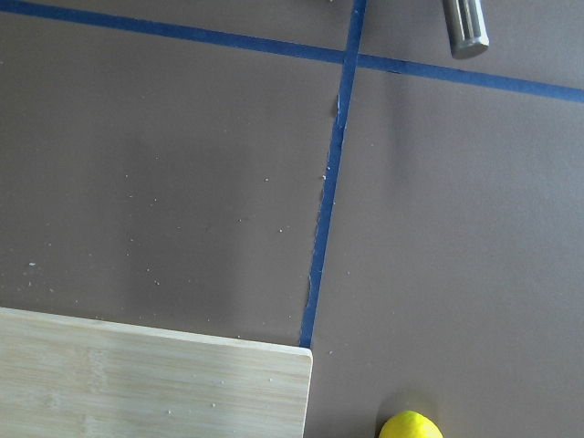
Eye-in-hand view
Tell me the distance from the viewpoint to the point at (135,309). -> Seen from the camera, the point at (135,309) lies at a depth of 35.0 cm.
What's the depth of the point at (161,216) in this frame? -> The estimated depth of the point at (161,216) from the camera is 34.4 cm.
What's the distance to the point at (474,98) from the camera position? -> In camera coordinates, the point at (474,98) has a depth of 33.5 cm.
Determine whether the point at (348,386) is located at a distance greater than 65 cm from the camera. -> Nope.
how far between the point at (114,283) and the point at (161,216) -> Measured point to point, the point at (114,283) and the point at (161,216) are 6.8 cm apart.
What's the camera's distance to the point at (545,132)? -> From the viewpoint of this photo, the point at (545,132) is 33.7 cm away.
Find out if the point at (114,283) is farther than 60 cm from the camera -> Nope.
I'd like the distance from the camera to the point at (447,217). -> Along the camera's viewing axis, the point at (447,217) is 34.3 cm out.
